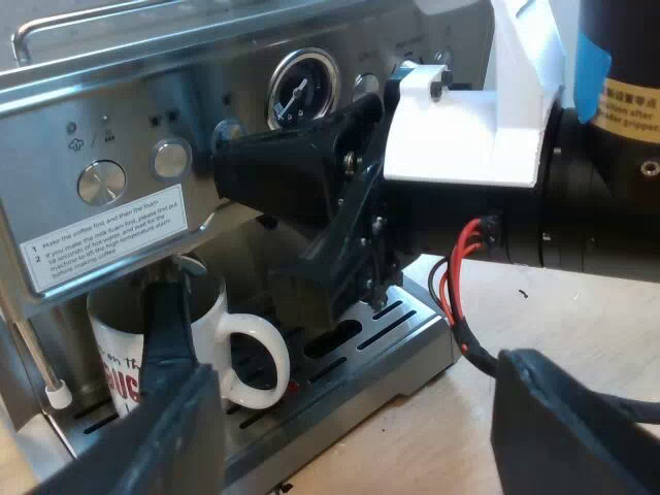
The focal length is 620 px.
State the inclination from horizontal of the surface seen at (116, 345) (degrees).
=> 86°
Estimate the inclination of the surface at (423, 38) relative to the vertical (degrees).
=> 1°
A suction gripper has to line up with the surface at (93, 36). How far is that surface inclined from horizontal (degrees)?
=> 23°
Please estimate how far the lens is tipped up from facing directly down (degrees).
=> 53°
